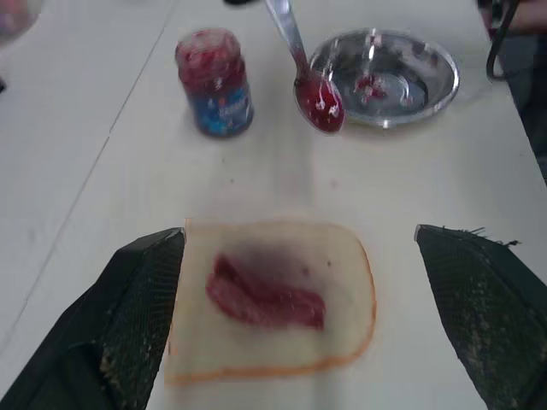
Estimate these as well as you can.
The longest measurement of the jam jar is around 9.1 cm.
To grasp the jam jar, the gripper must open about 5.1 cm.
